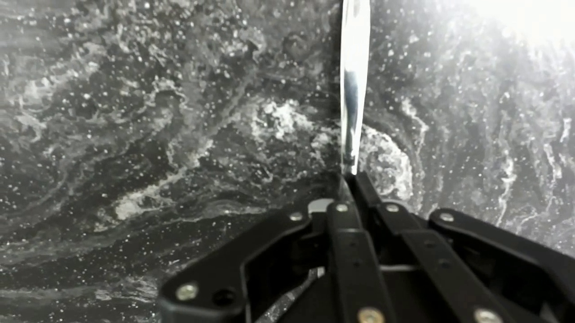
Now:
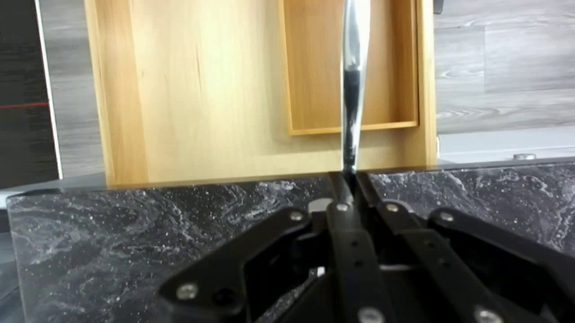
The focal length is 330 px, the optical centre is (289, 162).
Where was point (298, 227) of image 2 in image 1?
on the gripper
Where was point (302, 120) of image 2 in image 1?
out of view
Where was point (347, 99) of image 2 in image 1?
moved
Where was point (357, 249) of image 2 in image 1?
on the gripper
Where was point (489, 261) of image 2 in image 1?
on the gripper
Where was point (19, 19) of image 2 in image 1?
out of view
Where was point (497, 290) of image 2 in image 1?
on the gripper
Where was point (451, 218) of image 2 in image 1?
on the gripper
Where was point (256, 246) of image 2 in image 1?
on the gripper
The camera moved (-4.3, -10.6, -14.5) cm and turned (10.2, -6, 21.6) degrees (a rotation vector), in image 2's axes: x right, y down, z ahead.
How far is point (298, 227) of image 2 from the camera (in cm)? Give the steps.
In image 1: it moves with the camera, so can't triangulate
Depth: about 11.6 cm
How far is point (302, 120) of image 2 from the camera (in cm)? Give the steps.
In image 1: out of view, so can't triangulate
Depth: about 43.9 cm
